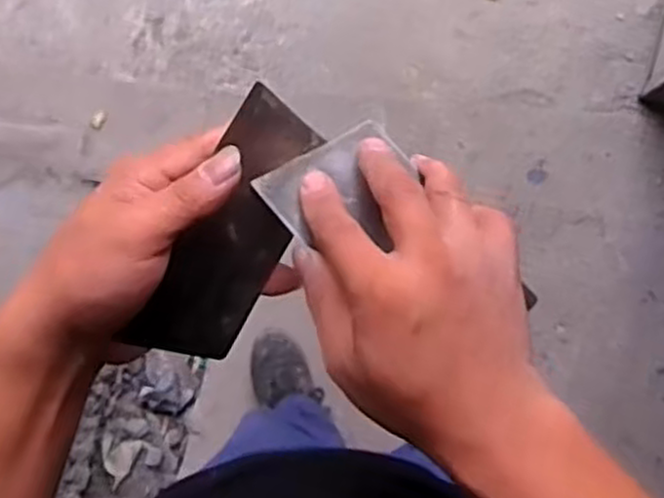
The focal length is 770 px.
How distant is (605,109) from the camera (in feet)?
4.542

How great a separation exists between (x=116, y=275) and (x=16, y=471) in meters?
0.108

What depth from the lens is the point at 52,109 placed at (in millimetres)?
1443

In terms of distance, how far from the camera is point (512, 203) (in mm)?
1400

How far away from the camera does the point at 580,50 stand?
4.669 ft

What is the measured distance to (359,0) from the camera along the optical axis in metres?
1.457

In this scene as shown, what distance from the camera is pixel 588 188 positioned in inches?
55.17

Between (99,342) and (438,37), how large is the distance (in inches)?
46.52

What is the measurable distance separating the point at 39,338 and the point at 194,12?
47.79 inches

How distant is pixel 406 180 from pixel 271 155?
0.071 meters

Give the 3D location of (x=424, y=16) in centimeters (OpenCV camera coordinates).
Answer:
(17.9, -45.0, 142.7)

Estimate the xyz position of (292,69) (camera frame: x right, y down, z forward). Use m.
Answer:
(-0.074, -0.352, 1.458)

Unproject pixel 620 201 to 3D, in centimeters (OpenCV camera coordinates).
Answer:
(52.8, -9.2, 139.9)

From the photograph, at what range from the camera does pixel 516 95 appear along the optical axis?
4.625 feet

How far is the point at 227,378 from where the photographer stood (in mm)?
1368

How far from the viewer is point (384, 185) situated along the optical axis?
35.5 centimetres
